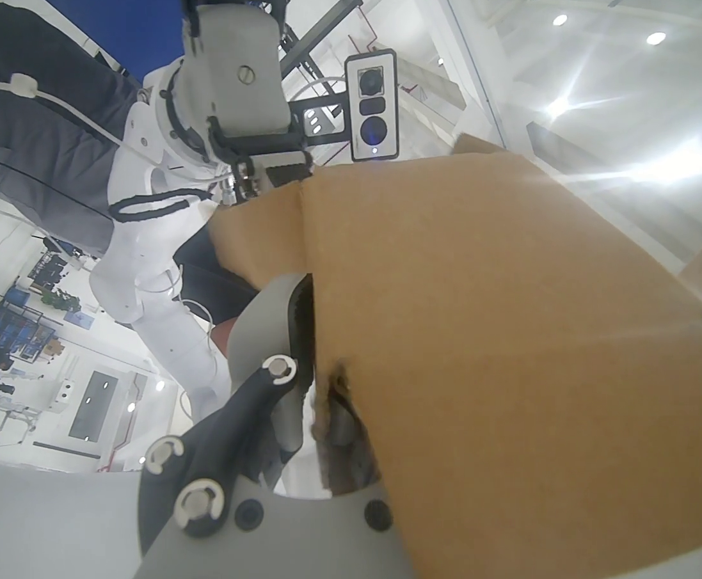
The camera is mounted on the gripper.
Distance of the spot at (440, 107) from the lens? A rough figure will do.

Approx. 269 in.

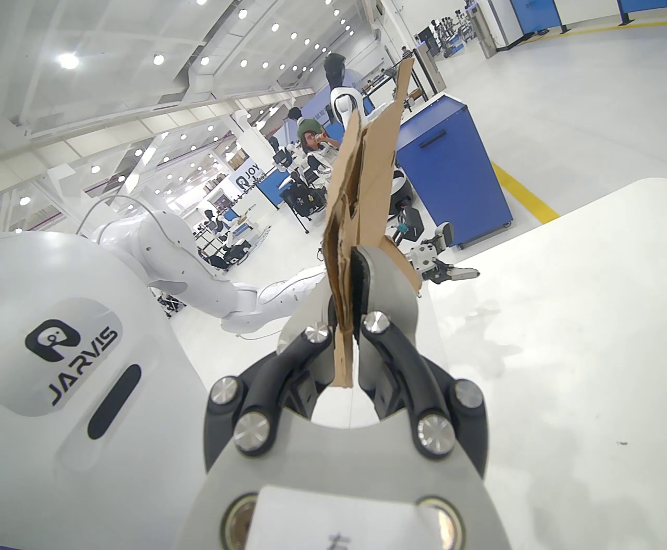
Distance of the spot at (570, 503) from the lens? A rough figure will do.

Approx. 11 in.

